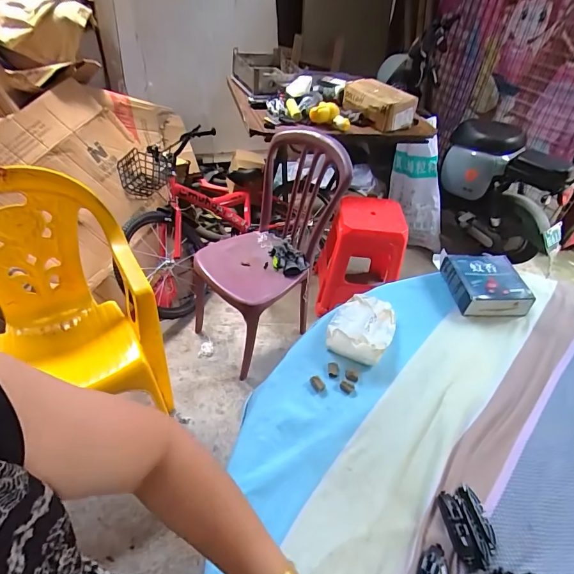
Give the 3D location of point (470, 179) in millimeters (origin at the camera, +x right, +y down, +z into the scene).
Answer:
(1160, -678, 2428)

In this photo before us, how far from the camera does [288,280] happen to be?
148.3cm

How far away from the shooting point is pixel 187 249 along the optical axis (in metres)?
2.101

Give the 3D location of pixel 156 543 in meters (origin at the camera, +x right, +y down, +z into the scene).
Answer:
(-0.397, 0.784, 1.172)

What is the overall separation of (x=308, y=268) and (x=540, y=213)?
62.59 inches

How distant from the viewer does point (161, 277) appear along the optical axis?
1.913 meters

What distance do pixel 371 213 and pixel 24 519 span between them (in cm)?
177.0

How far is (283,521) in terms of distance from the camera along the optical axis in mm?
495

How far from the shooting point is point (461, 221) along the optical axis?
2.518 metres

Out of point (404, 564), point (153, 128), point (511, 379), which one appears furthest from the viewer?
point (153, 128)

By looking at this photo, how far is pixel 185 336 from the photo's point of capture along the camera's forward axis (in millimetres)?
1836

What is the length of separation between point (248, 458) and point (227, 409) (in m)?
1.012

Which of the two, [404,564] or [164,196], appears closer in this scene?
[404,564]

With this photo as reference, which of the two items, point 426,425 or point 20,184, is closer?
point 426,425

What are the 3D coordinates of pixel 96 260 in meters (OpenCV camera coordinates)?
(-0.861, -0.120, 1.730)

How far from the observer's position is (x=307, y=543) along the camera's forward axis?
480 mm

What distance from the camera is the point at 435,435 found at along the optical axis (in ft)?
1.961

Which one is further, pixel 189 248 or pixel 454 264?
pixel 189 248

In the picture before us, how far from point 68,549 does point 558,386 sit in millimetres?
764

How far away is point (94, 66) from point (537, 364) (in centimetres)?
227.9

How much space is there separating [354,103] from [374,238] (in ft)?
2.476

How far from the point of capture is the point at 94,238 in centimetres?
174.4

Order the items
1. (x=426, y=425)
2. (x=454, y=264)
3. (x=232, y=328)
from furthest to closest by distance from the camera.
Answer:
(x=232, y=328)
(x=454, y=264)
(x=426, y=425)
